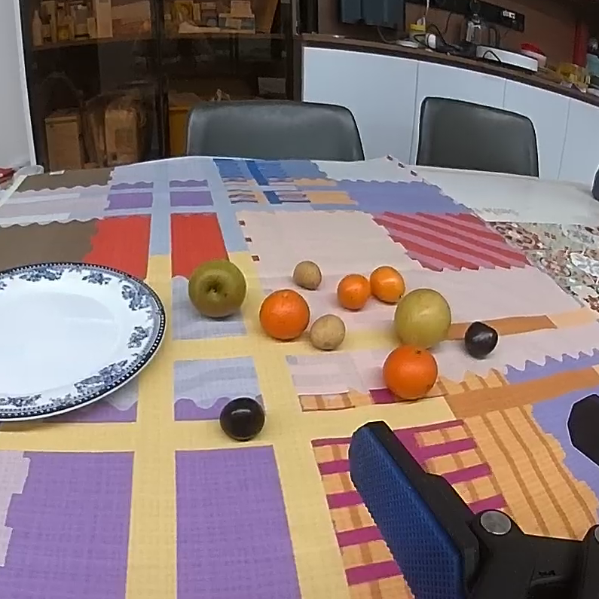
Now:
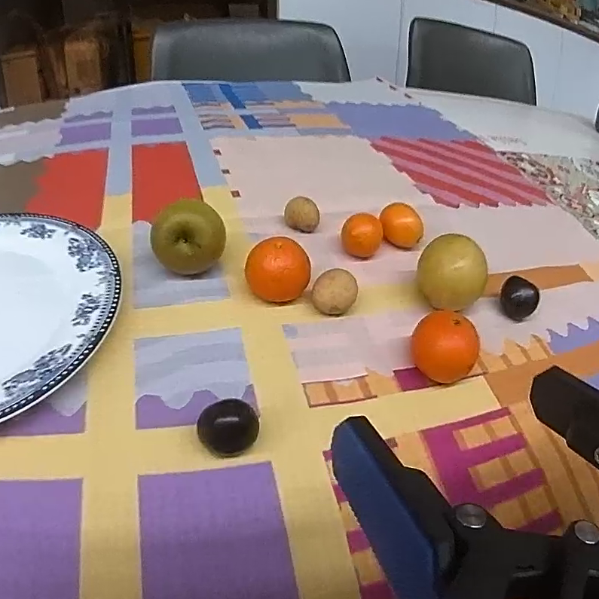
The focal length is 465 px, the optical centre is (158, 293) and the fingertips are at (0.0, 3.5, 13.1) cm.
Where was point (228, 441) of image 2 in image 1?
[241, 428]
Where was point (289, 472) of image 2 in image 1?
[285, 453]
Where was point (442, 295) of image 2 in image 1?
[412, 337]
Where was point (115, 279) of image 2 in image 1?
[160, 317]
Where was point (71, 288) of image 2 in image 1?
[125, 321]
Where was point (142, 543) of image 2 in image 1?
[177, 496]
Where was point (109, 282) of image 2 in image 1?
[155, 318]
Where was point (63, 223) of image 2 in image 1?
[117, 273]
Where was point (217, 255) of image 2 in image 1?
[238, 304]
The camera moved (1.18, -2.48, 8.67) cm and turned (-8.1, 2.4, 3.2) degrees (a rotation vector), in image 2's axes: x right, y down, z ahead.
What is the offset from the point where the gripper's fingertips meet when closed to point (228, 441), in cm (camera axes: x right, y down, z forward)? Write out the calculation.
In image 1: (241, 428)
Lens distortion: small
With the camera's turn undone = (241, 428) rotated by (8.1, -2.4, -3.2) degrees = (224, 354)
Disparity in y = 354 - 441 = -87 px
Pixels from centre = 354 - 293 = 61 px
Depth = (focal length * move down - pixels from centre * move ahead) / disparity = (465 * (-2.48) - 61 * 8.67) / (-87) = (-1153.2 - 528.87) / (-87) = -1682.07 / (-87) = 19.3 cm
Right of the camera ≈ 3.1 cm
Down from the camera ≈ 6.4 cm
Offset = (right, down, depth) - fingertips = (3.1, 6.4, 19.3) - (0.0, 3.5, 13.1) = (3.1, 2.9, 6.2) cm
Between the fingers? no
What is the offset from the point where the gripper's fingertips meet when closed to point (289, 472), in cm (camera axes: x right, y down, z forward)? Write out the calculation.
In image 1: (285, 453)
Lens distortion: significant, but it mostly cancels in the depth
With the camera's turn undone = (285, 453) rotated by (8.1, -2.4, -3.2) degrees = (267, 375)
Disparity in y = 375 - 472 = -97 px
Pixels from centre = 375 - 293 = 82 px
Depth = (focal length * move down - pixels from centre * move ahead) / disparity = (465 * (-2.48) - 82 * 8.67) / (-97) = (-1153.2 - 710.94) / (-97) = -1864.14 / (-97) = 19.2 cm
Right of the camera ≈ 5.9 cm
Down from the camera ≈ 8.1 cm
Offset = (right, down, depth) - fingertips = (5.9, 8.1, 19.2) - (0.0, 3.5, 13.1) = (5.9, 4.6, 6.1) cm
Between the fingers? no
